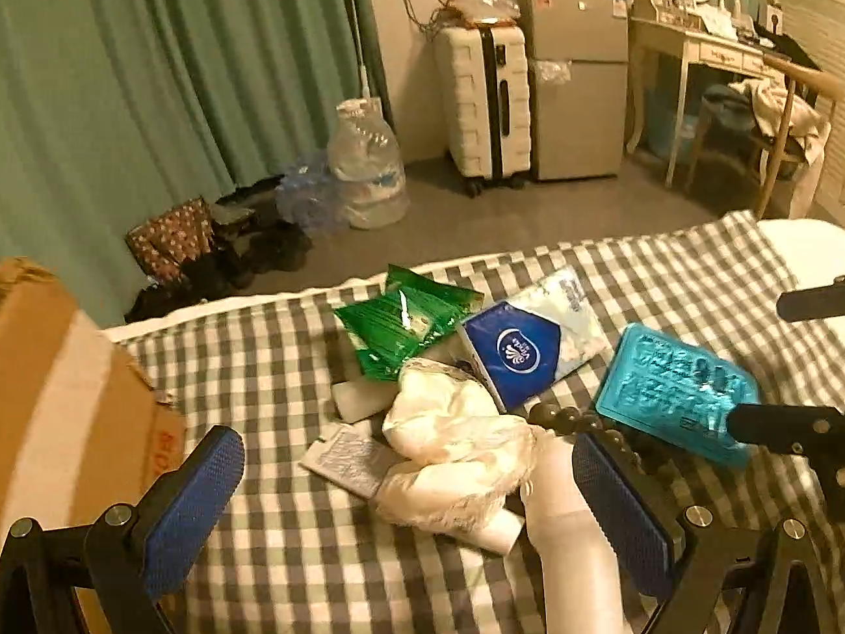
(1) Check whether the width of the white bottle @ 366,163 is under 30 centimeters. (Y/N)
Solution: Y
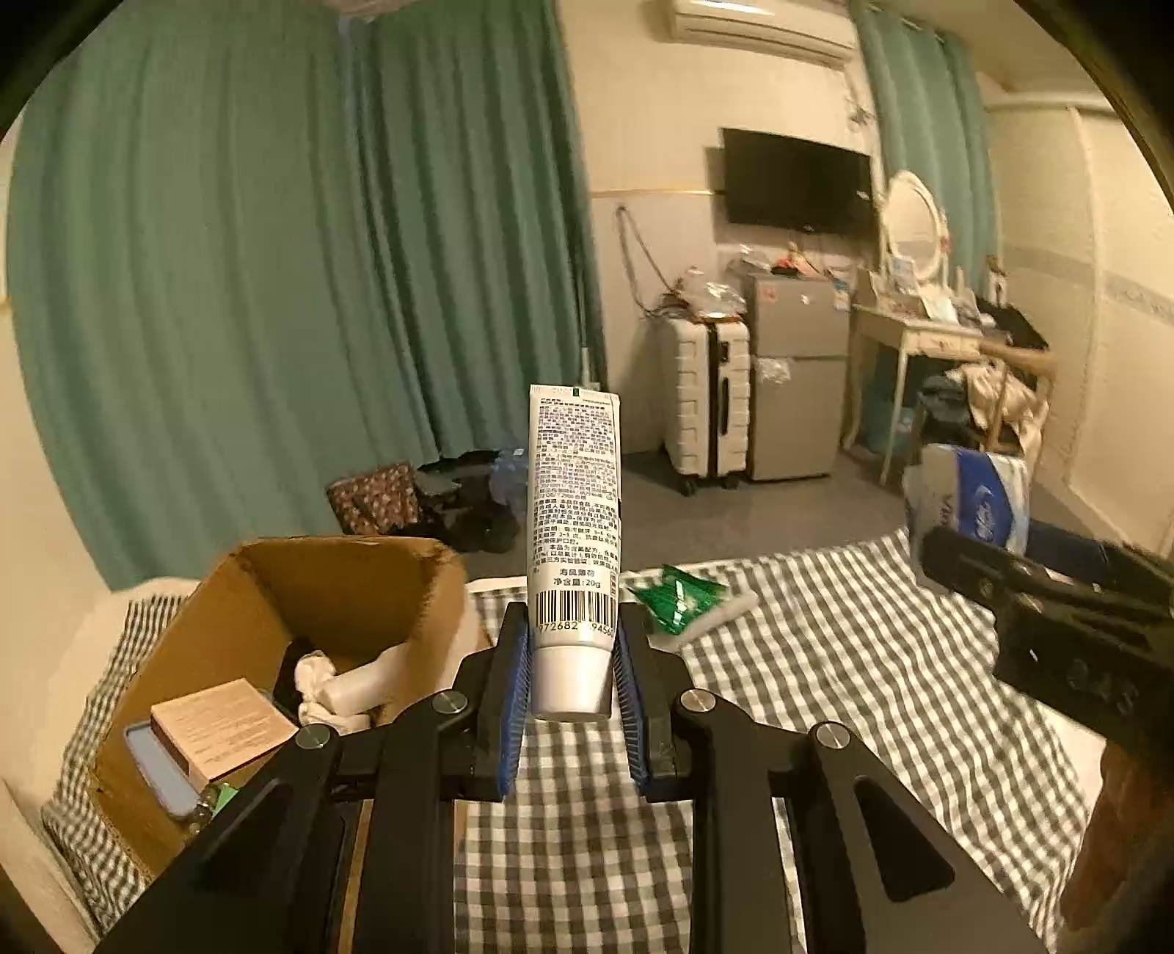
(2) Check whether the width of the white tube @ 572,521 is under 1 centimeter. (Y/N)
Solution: N
